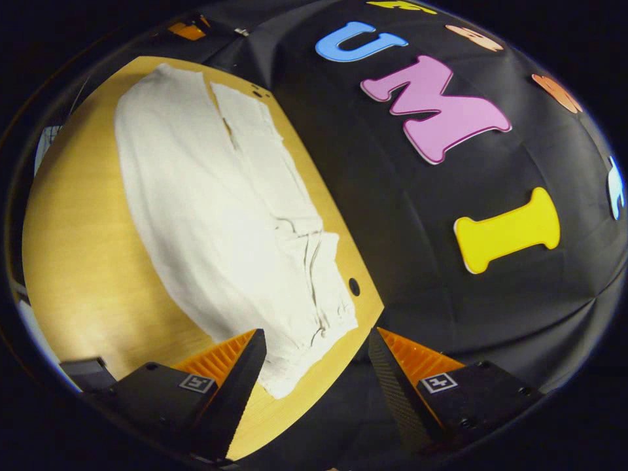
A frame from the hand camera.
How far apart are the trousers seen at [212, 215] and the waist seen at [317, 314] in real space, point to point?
10.8 inches
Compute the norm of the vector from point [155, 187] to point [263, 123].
17.2 inches
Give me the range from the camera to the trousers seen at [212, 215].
11.2 inches
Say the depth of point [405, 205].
20.0 inches
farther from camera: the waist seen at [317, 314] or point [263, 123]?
point [263, 123]
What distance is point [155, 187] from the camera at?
8.7 inches
